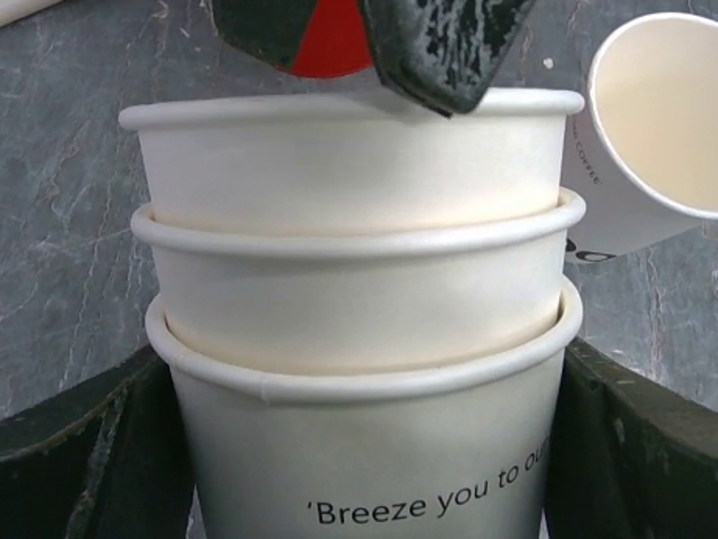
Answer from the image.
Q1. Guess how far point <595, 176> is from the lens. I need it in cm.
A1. about 23.7 centimetres

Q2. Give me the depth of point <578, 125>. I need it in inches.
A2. about 9.4 inches

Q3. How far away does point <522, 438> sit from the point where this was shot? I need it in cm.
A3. about 9.5 centimetres

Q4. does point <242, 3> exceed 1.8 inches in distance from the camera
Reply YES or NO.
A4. YES

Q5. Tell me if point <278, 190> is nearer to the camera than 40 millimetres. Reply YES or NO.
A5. NO

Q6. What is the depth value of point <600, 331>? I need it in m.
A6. about 0.316 metres

